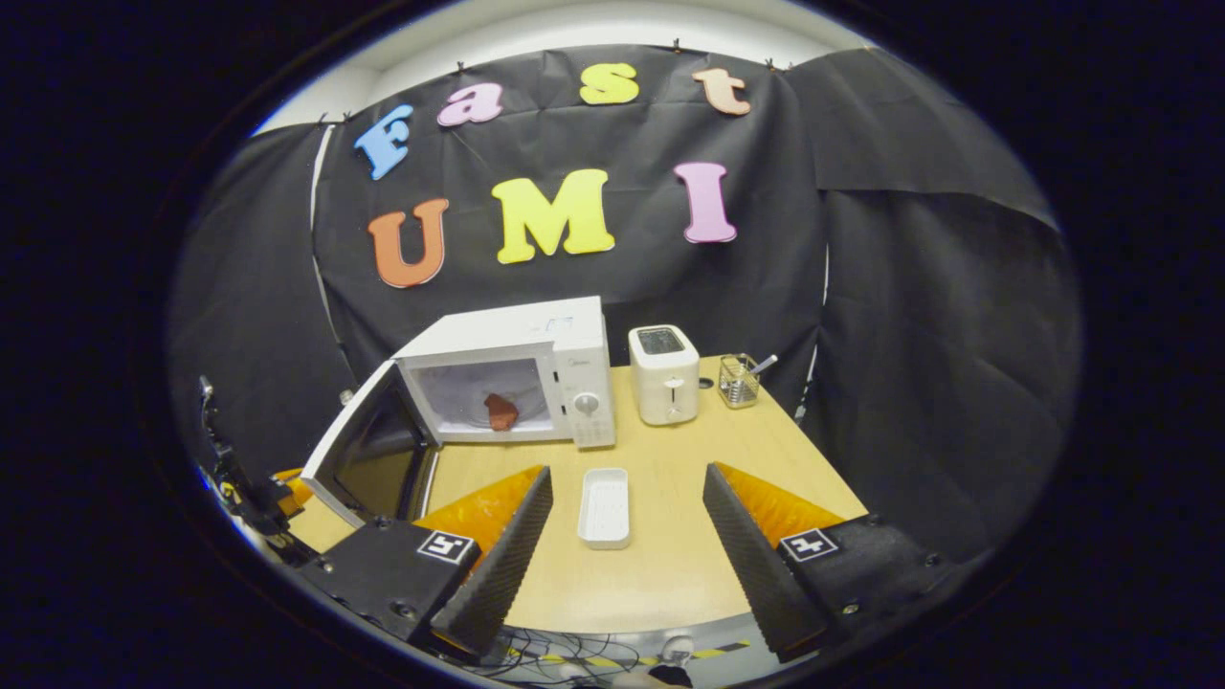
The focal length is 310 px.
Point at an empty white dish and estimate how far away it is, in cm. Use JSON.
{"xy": [605, 507], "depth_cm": 42.1}
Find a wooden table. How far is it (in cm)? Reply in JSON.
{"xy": [670, 555], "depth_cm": 33.2}
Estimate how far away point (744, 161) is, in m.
0.740
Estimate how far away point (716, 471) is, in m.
0.126
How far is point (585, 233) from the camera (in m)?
0.852
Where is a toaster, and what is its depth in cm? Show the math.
Location: (665, 373)
Edges: (637, 378), (698, 371)
Apparent span = √((698 - 637)² + (378 - 371)²) = 61 px
True span ≈ 12.2 cm
Distance = focal length × true span / apparent span = 310 × 12.2 / 61 = 62.0 cm
